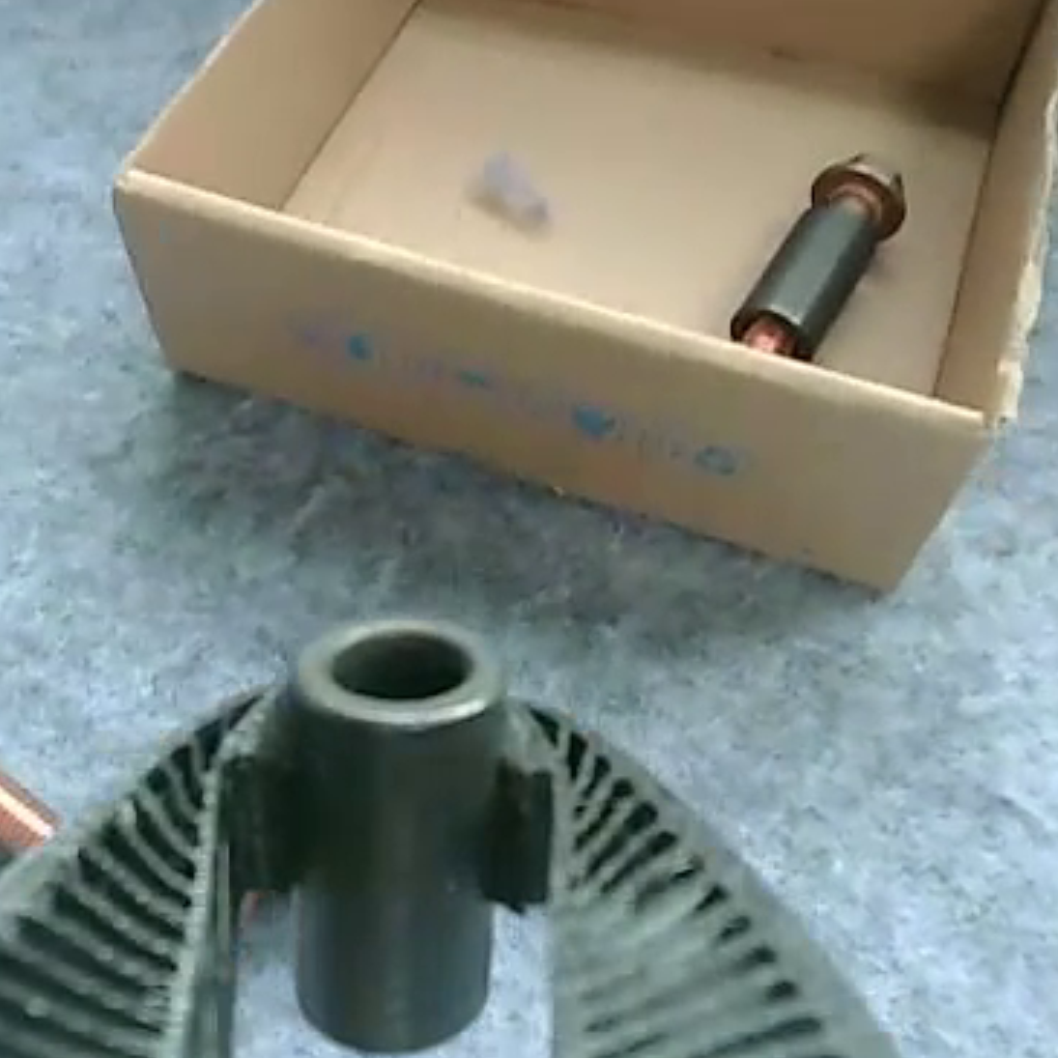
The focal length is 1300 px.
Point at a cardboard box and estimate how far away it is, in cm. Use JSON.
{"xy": [665, 13], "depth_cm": 32.9}
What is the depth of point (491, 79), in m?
0.323
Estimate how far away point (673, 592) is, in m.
0.241
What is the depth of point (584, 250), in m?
0.289
